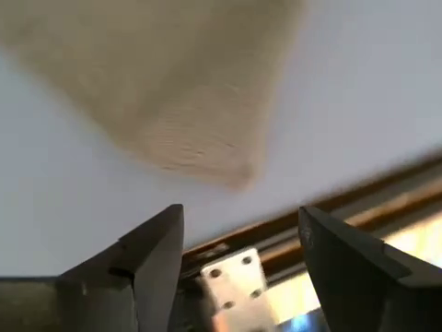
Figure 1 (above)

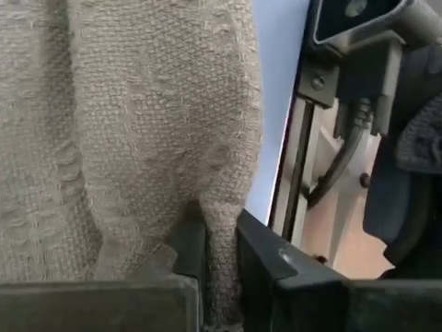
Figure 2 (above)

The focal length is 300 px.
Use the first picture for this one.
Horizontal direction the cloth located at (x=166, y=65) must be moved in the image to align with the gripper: right.
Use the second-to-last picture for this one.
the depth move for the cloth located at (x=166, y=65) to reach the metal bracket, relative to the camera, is farther
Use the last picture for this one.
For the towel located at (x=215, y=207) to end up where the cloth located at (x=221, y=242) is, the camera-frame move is 0.1 centimeters right, 0.9 centimeters down and 0.6 centimeters back.
